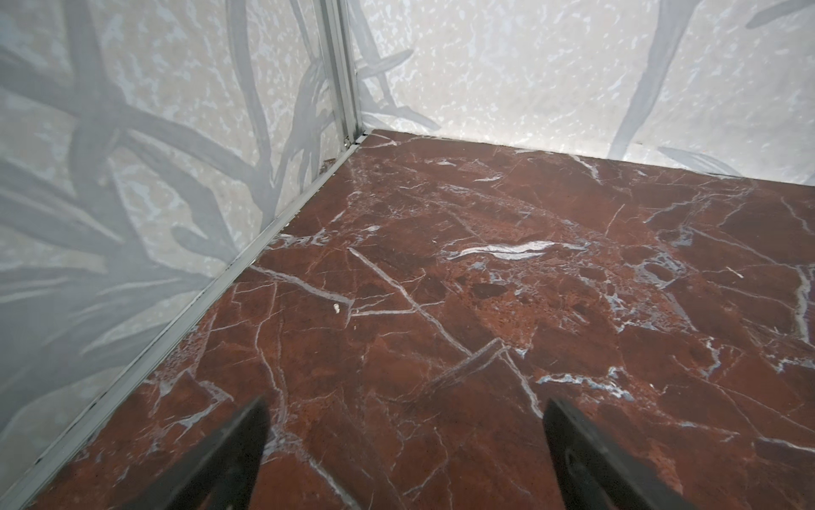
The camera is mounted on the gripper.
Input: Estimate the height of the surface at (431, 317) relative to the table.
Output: 0.0 inches.
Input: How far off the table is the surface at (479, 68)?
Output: 2.9 inches.
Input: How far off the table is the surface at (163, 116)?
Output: 3.8 inches.
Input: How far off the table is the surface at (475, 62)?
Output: 3.1 inches.
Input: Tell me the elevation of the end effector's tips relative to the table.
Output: 3.3 inches.
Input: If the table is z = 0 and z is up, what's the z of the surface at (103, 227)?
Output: 2.1 inches.
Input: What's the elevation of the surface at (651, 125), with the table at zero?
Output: 1.0 inches.
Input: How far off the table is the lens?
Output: 7.3 inches.
